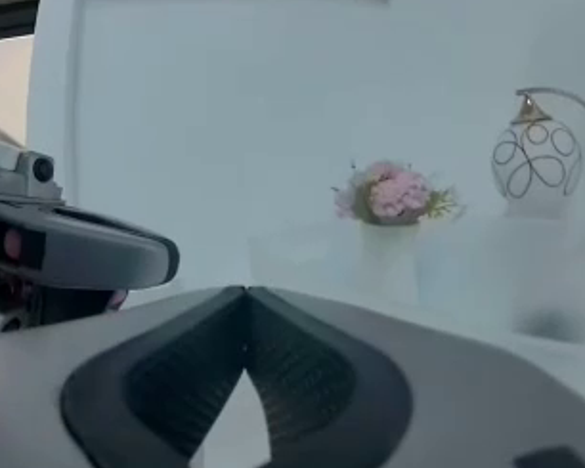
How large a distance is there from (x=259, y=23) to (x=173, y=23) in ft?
0.766

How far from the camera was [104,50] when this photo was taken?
1.718 ft

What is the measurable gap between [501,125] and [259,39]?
0.605 metres

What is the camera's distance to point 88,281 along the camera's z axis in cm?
12.2

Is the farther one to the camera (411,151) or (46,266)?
(411,151)

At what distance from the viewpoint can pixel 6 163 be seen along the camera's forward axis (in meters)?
0.127

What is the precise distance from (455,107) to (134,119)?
773mm

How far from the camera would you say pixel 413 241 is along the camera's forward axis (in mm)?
379

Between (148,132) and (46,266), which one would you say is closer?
(46,266)

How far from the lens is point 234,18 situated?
1.973 ft

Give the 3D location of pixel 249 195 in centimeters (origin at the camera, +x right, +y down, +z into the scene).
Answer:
(-10.5, -9.2, 70.5)

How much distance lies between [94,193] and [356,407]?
0.736 m

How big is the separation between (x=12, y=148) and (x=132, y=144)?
0.534m

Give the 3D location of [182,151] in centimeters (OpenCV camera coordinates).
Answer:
(-26.3, -19.0, 63.7)

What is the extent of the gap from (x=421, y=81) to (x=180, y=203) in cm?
70.9

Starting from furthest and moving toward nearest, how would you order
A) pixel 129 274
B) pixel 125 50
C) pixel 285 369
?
pixel 125 50 → pixel 129 274 → pixel 285 369

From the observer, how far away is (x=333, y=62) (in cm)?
70.0

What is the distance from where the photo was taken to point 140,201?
24.92 inches

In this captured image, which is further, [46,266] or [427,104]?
[427,104]

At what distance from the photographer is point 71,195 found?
563 mm

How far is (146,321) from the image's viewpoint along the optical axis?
0.259 feet

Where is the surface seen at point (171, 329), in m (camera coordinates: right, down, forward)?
(-0.032, 0.028, 0.077)

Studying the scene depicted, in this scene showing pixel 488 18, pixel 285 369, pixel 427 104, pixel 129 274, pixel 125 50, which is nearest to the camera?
pixel 285 369
